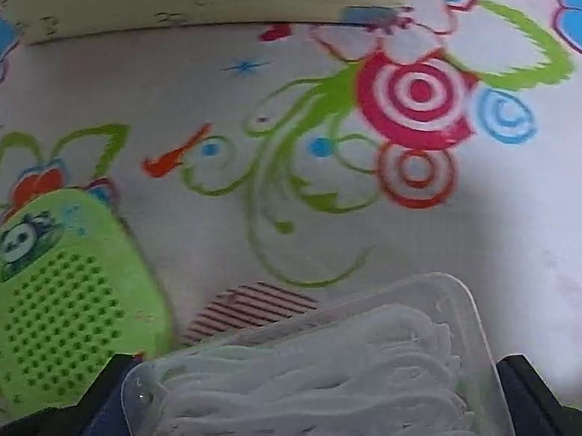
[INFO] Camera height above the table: 14.3cm
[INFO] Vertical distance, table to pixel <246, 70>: 0.0cm
